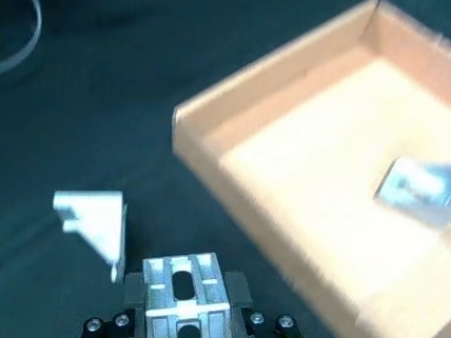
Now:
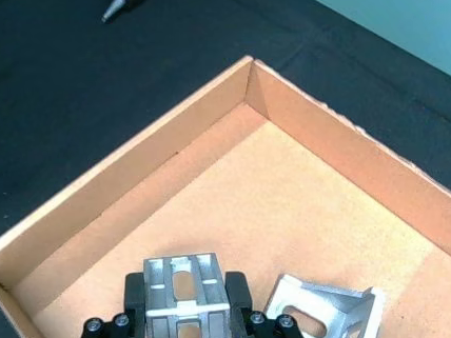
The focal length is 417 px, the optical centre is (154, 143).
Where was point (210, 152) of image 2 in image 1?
[332, 75]
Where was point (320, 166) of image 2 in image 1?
[424, 94]
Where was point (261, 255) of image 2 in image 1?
[376, 148]
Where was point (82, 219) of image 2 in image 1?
[238, 107]
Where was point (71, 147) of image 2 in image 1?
[219, 62]
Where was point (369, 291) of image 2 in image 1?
out of view
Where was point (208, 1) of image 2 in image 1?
out of view
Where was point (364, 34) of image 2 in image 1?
out of view
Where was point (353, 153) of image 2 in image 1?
out of view
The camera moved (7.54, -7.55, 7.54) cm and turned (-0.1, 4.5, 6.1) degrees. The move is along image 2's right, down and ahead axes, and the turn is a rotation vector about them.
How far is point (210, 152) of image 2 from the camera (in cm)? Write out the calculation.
In image 1: (332, 75)
Lens distortion: small
Without the rotation = (332, 75) rotated by (0.1, -4.5, -6.1) degrees = (287, 60)
Disparity in y = 60 − 152 = -92 px
Pixels from centre = 60 − 143 = -83 px
Depth = (focal length × move down − pixels from centre × move ahead) / disparity = (417 × (-7.55) − (-83) × 7.54) / (-92) = (-3148.35 − (-625.82)) / (-92) = -2522.53 / (-92) = 27.4 cm
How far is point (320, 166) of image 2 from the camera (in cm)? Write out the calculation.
In image 1: (424, 94)
Lens distortion: small
Without the rotation = (424, 94) rotated by (0.1, -4.5, -6.1) degrees = (373, 70)
Disparity in y = 70 − 166 = -96 px
Pixels from centre = 70 − 143 = -73 px
Depth = (focal length × move down − pixels from centre × move ahead) / disparity = (417 × (-7.55) − (-73) × 7.54) / (-96) = (-3148.35 − (-550.42)) / (-96) = -2597.93 / (-96) = 27.1 cm
